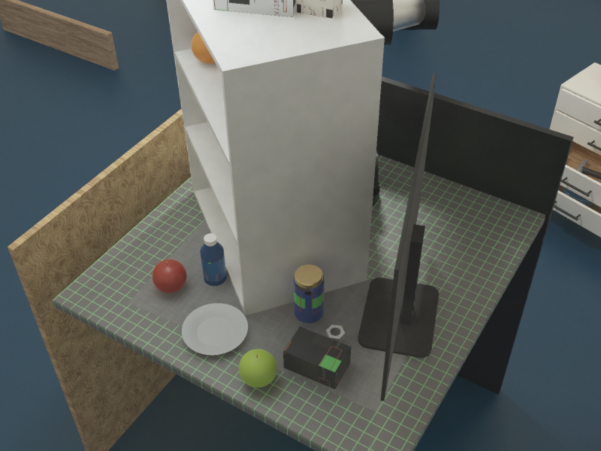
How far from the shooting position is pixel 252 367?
5.396ft

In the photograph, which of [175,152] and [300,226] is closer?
[300,226]

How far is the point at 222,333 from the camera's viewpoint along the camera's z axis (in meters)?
1.798

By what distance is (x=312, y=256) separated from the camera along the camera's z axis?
1.788 metres

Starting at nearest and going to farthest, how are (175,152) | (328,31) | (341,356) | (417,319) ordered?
(328,31), (341,356), (417,319), (175,152)

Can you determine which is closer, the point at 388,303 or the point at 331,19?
the point at 331,19

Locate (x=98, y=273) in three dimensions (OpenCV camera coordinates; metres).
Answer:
(-0.512, 0.121, 1.948)

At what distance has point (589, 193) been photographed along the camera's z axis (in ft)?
9.880

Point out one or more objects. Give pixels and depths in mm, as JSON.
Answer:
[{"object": "bottle", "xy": [212, 261], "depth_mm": 1851}, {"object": "plate", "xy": [214, 328], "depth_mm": 1808}]

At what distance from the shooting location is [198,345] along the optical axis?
1765 mm

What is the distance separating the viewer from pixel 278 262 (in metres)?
1.760

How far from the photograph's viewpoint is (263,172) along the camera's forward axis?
156.6cm

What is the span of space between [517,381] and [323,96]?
5.283 feet

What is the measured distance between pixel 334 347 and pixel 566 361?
1.399 meters

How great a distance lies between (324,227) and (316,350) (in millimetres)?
275

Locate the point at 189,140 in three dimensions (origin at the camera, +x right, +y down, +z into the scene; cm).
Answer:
(-29.3, -22.5, 203.4)

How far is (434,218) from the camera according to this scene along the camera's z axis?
2.083 meters

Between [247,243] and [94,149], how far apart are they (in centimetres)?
221.8
